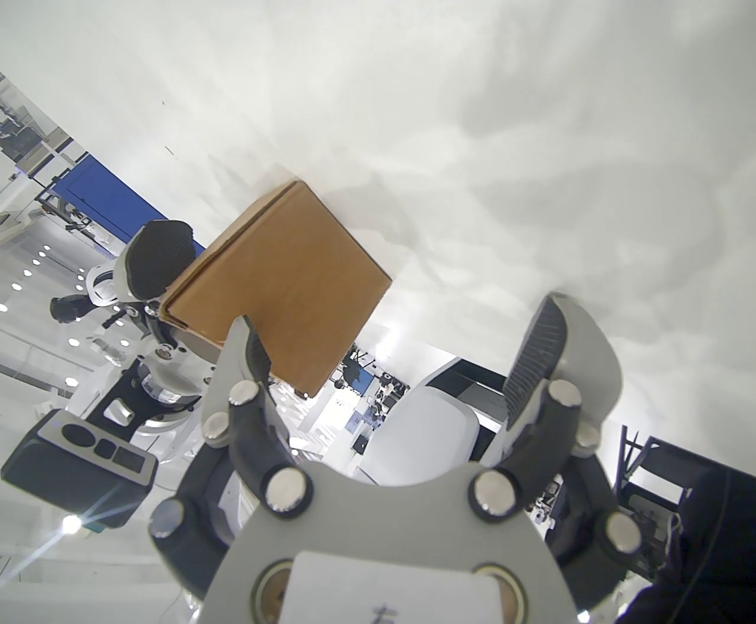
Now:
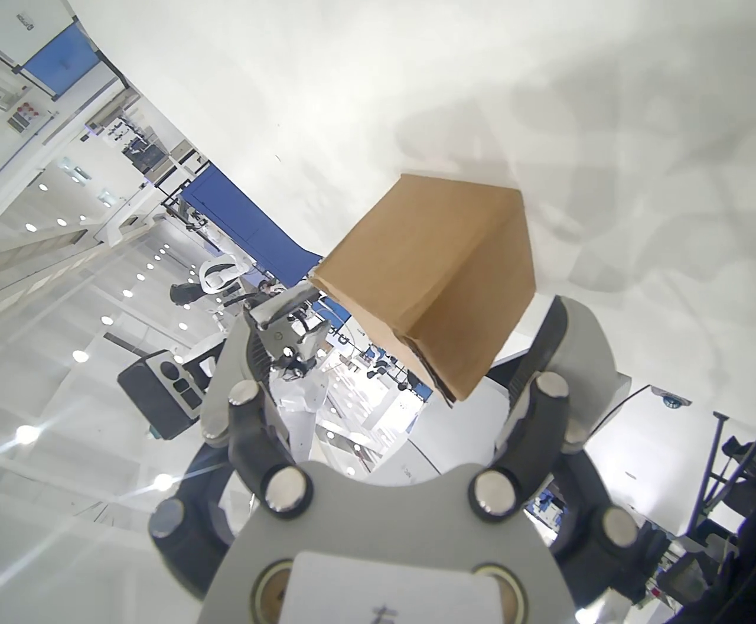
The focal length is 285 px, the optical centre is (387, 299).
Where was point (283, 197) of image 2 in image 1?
[182, 198]
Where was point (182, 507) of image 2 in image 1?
on the gripper
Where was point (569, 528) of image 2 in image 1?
on the gripper
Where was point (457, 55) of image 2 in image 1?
out of view
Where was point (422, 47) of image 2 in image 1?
out of view
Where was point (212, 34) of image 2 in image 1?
out of view
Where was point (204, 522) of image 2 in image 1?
on the gripper
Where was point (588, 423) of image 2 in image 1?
on the gripper
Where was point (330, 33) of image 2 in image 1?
out of view
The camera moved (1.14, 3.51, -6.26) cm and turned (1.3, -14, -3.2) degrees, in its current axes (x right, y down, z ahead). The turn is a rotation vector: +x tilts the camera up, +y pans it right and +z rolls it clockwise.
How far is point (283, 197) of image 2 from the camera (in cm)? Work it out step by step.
Same point in image 1: (182, 198)
Lens distortion: too large to triangulate
Depth by eye ~ 41.0 cm
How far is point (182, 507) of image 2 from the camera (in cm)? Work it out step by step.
Same point in image 1: it moves with the camera, so can't triangulate
Depth by eye ~ 6.2 cm
